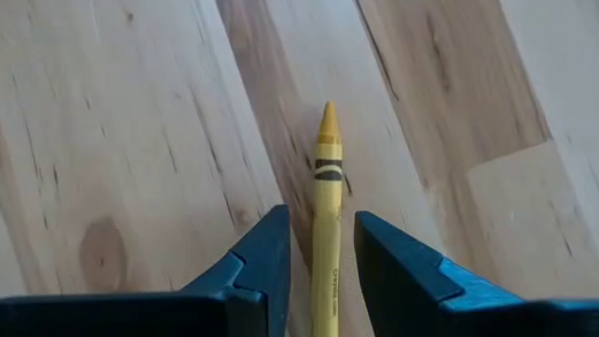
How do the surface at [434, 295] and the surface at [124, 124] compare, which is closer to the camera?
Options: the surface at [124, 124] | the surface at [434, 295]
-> the surface at [434, 295]
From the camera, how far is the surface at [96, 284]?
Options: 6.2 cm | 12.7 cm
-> 12.7 cm
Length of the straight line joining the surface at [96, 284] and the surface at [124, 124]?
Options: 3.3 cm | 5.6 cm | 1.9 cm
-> 5.6 cm
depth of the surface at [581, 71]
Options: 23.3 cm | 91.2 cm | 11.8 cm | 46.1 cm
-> 11.8 cm
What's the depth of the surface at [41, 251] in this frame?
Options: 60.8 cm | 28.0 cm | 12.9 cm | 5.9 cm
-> 12.9 cm
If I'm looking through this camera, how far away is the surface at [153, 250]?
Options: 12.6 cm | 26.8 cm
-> 12.6 cm
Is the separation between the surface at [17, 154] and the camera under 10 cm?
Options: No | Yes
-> No
